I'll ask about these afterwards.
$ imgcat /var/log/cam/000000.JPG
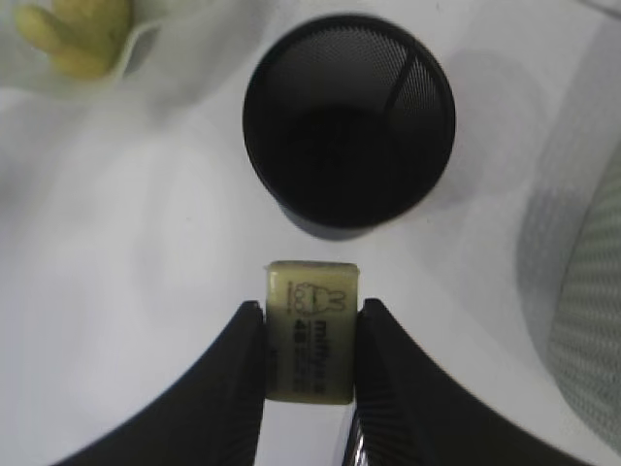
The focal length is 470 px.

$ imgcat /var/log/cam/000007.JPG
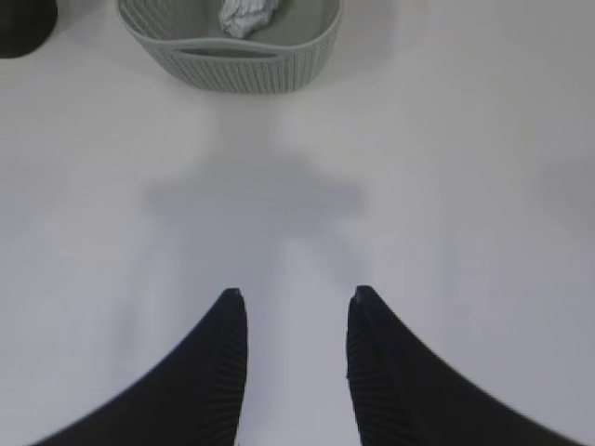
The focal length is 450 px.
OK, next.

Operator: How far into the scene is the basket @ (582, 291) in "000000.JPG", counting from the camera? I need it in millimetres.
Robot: The depth of the basket @ (582, 291) in "000000.JPG" is 236mm.
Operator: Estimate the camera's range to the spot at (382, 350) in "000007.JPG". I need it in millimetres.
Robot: The spot at (382, 350) in "000007.JPG" appears at a camera distance of 86mm.
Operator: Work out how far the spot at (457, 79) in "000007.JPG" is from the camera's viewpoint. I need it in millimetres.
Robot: The distance between the camera and the spot at (457, 79) in "000007.JPG" comes out to 375mm.
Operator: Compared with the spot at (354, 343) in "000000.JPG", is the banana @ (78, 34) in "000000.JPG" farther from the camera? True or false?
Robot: True
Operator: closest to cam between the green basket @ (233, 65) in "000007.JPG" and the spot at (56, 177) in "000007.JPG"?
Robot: Between the spot at (56, 177) in "000007.JPG" and the green basket @ (233, 65) in "000007.JPG", the nearer to the camera turns out to be the green basket @ (233, 65) in "000007.JPG".
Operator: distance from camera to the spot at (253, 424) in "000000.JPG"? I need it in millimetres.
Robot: Looking through the camera, the spot at (253, 424) in "000000.JPG" is about 99mm away.
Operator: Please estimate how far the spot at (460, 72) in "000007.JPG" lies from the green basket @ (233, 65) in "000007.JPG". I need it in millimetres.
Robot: The Euclidean distance from the spot at (460, 72) in "000007.JPG" to the green basket @ (233, 65) in "000007.JPG" measures 190mm.
